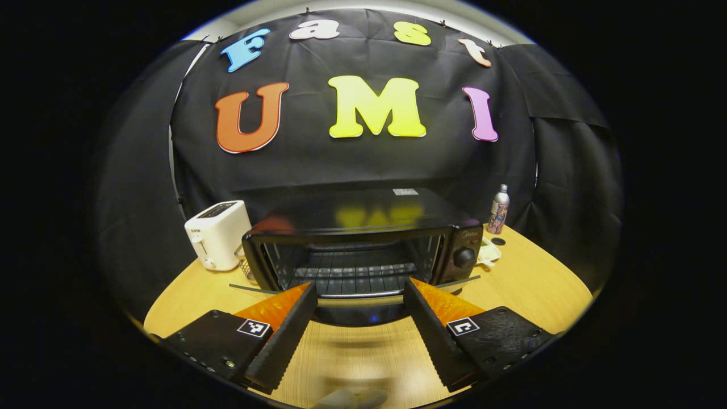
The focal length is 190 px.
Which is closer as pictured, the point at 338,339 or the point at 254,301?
the point at 338,339

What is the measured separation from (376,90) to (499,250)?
69.2 centimetres

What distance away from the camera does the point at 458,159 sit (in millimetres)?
578

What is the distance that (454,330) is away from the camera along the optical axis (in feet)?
0.195

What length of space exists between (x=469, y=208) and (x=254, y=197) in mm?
805

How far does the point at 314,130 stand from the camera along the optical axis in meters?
0.510

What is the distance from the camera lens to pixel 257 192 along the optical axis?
0.523m

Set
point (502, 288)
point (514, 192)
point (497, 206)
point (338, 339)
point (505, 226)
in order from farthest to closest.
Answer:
point (514, 192) → point (505, 226) → point (497, 206) → point (502, 288) → point (338, 339)

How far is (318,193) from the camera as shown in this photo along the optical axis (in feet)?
1.802

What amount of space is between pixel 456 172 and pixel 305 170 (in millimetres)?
526

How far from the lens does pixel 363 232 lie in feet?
0.622

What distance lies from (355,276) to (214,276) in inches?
14.13

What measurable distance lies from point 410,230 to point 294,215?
161 millimetres

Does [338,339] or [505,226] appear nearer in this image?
[338,339]

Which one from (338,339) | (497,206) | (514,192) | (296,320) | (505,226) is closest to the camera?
(296,320)

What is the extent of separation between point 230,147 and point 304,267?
523mm

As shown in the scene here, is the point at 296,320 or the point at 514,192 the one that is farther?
the point at 514,192

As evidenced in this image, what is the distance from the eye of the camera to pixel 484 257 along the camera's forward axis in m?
0.347

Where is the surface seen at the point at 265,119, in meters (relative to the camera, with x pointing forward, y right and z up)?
(0.472, -0.319, 0.337)

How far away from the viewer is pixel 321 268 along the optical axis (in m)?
0.319

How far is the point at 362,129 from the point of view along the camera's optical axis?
20.78 inches

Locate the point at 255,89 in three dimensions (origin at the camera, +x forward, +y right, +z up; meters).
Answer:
(0.427, -0.381, 0.485)

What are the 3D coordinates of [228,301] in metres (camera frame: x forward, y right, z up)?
(0.248, -0.272, -0.215)
